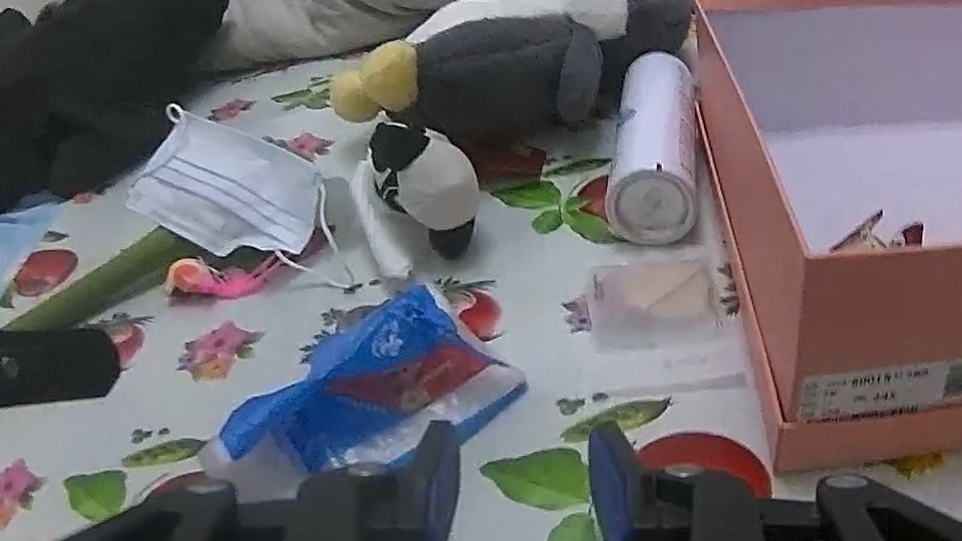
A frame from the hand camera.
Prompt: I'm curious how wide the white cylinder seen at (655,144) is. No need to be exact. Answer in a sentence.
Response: The white cylinder seen at (655,144) is approximately 6 cm in width.

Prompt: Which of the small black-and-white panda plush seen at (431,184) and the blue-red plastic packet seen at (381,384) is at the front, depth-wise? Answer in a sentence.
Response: When the small black-and-white panda plush seen at (431,184) and the blue-red plastic packet seen at (381,384) are compared by distance to the camera, the closer is the blue-red plastic packet.

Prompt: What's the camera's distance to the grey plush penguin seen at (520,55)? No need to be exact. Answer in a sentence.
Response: The distance from the camera to the grey plush penguin seen at (520,55) is 53 cm.

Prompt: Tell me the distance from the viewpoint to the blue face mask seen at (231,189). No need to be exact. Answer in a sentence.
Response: In this image, the depth of the blue face mask seen at (231,189) is roughly 53 cm.

